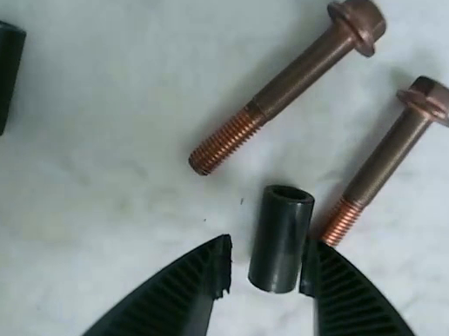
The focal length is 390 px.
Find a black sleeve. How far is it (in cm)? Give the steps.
Location: (280, 235)
Edges: (269, 292), (291, 186)
Size in pixels = √((291 - 269)² + (292 - 186)²) = 108 px
Physical size ≈ 3.8 cm
Distance from the camera = focal length · physical size / size in pixels = 390 · 3.8 / 108 = 13.7 cm
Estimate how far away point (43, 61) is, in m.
0.126
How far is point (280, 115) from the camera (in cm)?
13.8
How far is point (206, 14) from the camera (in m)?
0.127
